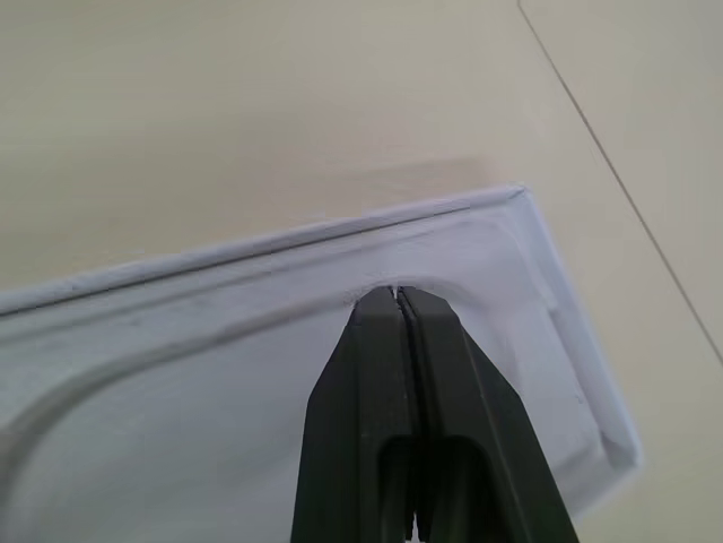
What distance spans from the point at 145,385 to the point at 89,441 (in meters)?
0.013

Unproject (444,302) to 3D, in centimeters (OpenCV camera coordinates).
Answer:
(1.7, 0.6, 8.3)

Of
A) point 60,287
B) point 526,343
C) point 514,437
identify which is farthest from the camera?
point 526,343

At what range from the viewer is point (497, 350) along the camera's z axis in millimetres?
124

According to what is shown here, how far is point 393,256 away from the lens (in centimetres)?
11.5

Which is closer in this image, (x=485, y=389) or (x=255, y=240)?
(x=485, y=389)

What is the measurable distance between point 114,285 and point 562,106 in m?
0.181

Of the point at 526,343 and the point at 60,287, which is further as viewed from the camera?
the point at 526,343

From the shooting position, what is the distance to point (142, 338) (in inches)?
3.40

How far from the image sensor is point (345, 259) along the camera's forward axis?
10.8 centimetres

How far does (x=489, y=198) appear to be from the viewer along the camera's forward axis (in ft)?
0.463

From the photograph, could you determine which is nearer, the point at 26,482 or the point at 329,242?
the point at 26,482

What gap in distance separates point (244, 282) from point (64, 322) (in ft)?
0.112

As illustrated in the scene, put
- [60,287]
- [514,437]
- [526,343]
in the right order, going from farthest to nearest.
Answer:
[526,343] → [60,287] → [514,437]

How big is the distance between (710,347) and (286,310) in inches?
7.23

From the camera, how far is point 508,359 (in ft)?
0.408

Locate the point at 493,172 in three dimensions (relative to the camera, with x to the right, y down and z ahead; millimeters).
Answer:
(46, -33, 148)

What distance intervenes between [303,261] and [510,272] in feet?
0.208

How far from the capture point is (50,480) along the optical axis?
78 millimetres

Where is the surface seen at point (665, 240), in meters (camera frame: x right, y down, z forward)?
(0.136, -0.014, 0.194)

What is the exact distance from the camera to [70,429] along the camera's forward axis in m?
0.080

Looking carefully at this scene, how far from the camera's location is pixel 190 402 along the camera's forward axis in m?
0.087
